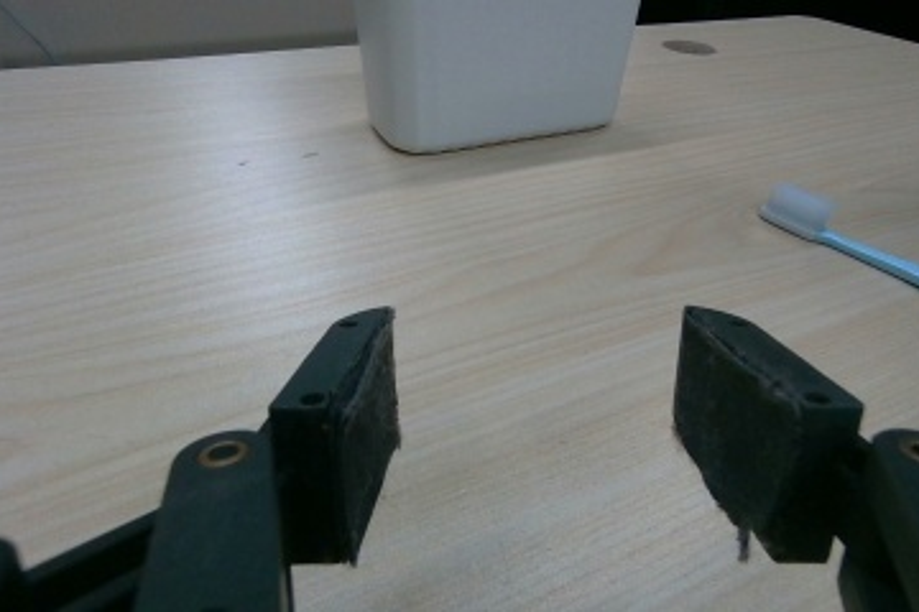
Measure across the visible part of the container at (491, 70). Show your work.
Actual size: about 14.0 cm
Edge pixels: (366, 76), (621, 76)
Size in the image = 621 - 366 = 255 px
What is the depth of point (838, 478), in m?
0.07
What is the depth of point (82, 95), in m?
0.34
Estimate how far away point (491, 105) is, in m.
0.29
